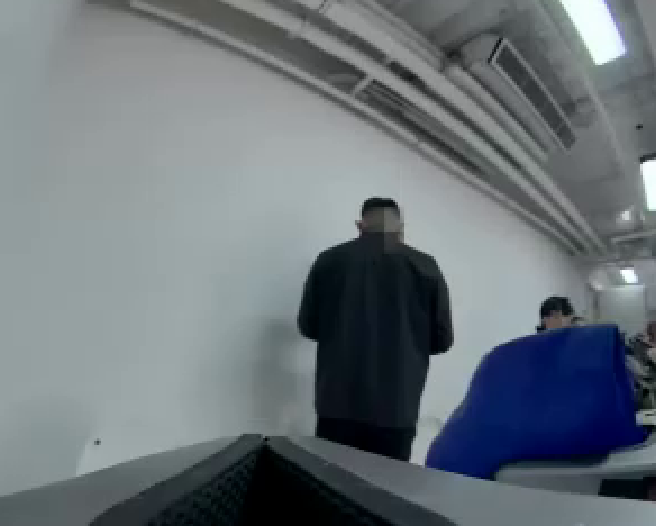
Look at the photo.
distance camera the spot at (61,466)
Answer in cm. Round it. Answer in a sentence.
The depth is 88 centimeters.
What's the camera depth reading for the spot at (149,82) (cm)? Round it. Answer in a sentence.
It's about 126 centimeters away.
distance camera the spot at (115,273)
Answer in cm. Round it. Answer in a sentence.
The depth is 111 centimeters.
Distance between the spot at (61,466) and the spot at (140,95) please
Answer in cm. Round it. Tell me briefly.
Just about 155 centimeters.
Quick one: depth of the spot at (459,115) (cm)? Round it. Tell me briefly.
About 213 centimeters from the camera.
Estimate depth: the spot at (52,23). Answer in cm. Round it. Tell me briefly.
Somewhere near 80 centimeters.
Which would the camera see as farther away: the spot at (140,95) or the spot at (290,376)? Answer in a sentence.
It's the spot at (290,376).
